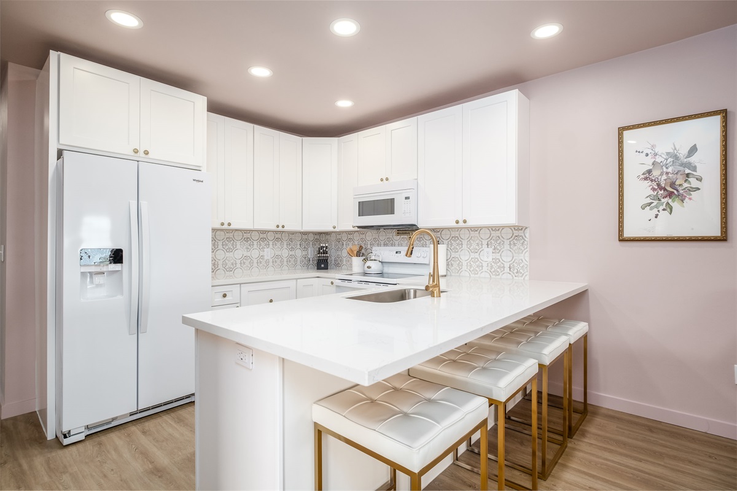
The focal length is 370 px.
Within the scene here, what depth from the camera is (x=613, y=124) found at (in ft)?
8.46

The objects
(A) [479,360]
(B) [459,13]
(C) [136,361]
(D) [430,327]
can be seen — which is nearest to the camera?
(D) [430,327]

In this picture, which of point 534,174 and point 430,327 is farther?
point 534,174

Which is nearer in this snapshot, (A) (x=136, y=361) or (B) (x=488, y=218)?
(A) (x=136, y=361)

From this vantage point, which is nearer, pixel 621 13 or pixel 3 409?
pixel 621 13

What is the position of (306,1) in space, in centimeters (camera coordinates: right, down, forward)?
(-32, -126, 192)

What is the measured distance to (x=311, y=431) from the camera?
1.33 meters

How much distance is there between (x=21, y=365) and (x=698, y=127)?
4749mm

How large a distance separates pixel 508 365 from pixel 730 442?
5.51ft

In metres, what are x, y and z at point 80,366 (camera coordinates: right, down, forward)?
(-1.71, 0.72, 2.21)

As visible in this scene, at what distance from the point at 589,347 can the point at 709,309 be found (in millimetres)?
730

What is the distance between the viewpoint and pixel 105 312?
2.29m

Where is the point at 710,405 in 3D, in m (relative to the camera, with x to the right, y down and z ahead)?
(2.07, 0.97, 2.25)

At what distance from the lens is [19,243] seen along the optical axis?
2.60m

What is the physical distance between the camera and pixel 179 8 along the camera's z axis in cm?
196

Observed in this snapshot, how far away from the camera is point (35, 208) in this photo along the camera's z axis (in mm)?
2578

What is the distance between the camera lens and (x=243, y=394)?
135 centimetres

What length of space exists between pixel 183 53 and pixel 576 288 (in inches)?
117

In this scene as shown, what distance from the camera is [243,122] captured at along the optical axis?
11.2 ft

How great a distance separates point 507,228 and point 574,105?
3.35 feet

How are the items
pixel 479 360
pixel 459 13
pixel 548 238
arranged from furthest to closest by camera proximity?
pixel 548 238 → pixel 459 13 → pixel 479 360

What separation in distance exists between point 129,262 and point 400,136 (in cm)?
239

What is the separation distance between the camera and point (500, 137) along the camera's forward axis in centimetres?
282
